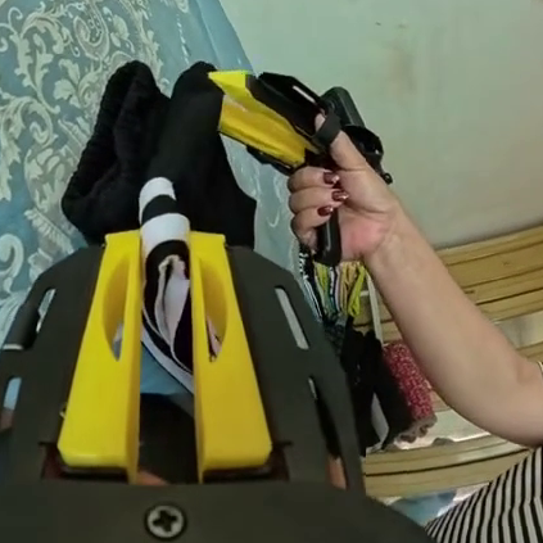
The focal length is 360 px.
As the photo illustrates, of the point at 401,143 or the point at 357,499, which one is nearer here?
the point at 357,499

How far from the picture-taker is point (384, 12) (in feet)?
3.226

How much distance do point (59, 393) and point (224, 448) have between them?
3.6cm

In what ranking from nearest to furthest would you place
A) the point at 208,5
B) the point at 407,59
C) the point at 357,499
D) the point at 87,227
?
the point at 357,499
the point at 87,227
the point at 208,5
the point at 407,59

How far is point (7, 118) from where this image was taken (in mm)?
181

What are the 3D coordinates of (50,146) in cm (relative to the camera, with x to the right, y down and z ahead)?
(-15.9, -9.4, 22.1)

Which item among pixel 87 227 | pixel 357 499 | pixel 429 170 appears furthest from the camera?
pixel 429 170

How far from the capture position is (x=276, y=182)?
107.6cm

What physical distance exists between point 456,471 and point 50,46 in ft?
7.214

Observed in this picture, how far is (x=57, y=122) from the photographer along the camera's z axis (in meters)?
0.231

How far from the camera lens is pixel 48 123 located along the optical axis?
0.728 ft

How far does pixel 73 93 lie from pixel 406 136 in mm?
1461

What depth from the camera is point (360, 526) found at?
54 millimetres

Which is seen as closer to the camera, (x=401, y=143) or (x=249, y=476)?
(x=249, y=476)

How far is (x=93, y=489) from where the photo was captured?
0.156 ft

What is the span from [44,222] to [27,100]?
9.7cm

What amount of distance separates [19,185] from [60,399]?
0.623 feet

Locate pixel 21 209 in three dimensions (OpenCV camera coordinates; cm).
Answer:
(-15.5, -3.9, 18.6)

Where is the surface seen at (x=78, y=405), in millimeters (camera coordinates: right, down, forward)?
(-38, 28, 64)

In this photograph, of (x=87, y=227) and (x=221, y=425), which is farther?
(x=87, y=227)

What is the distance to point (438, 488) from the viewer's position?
5.309 ft

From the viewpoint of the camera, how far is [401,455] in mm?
1746

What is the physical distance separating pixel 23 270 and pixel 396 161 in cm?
162.9
